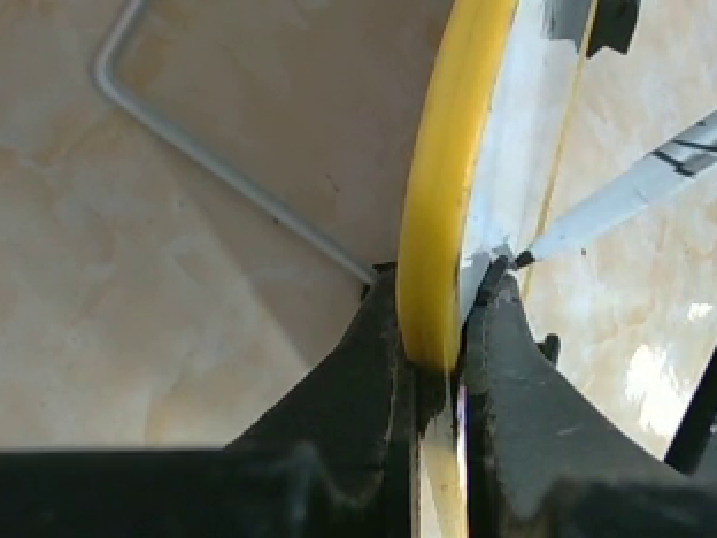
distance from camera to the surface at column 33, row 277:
207 millimetres
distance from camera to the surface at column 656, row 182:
177 millimetres
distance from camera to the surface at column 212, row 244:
238 millimetres
